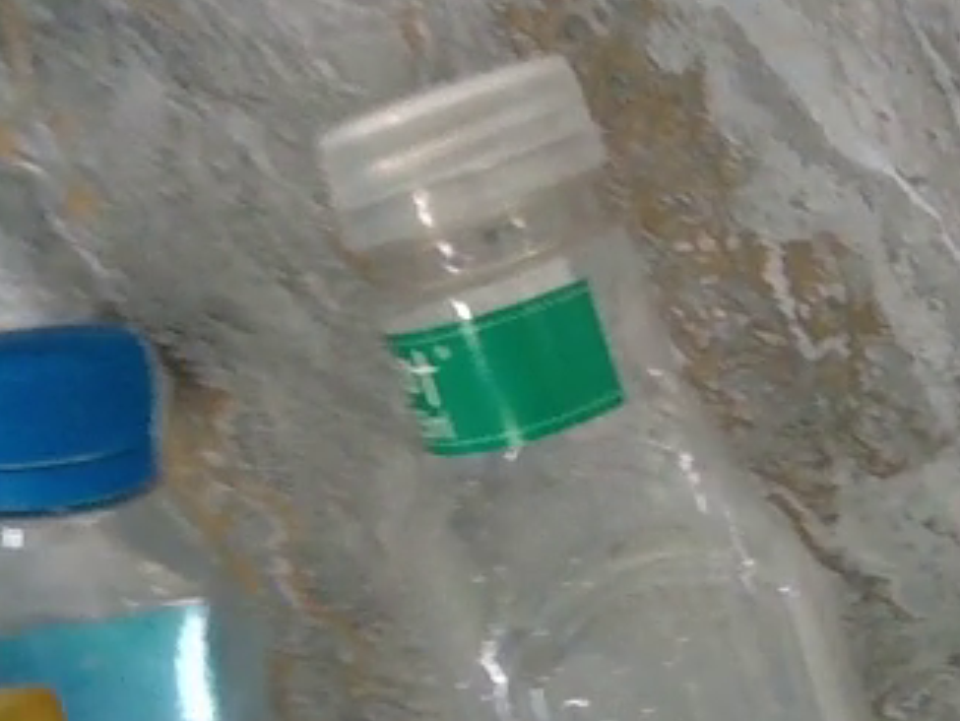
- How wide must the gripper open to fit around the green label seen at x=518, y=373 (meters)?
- 0.018 meters
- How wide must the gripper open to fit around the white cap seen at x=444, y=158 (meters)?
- 0.019 meters
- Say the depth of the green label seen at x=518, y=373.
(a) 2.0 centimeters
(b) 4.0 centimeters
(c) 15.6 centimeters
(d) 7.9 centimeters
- (c) 15.6 centimeters
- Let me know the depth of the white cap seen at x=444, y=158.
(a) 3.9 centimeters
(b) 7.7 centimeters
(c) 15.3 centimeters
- (c) 15.3 centimeters
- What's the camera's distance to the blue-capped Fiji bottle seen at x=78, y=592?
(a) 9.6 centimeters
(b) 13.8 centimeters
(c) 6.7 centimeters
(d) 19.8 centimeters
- (d) 19.8 centimeters
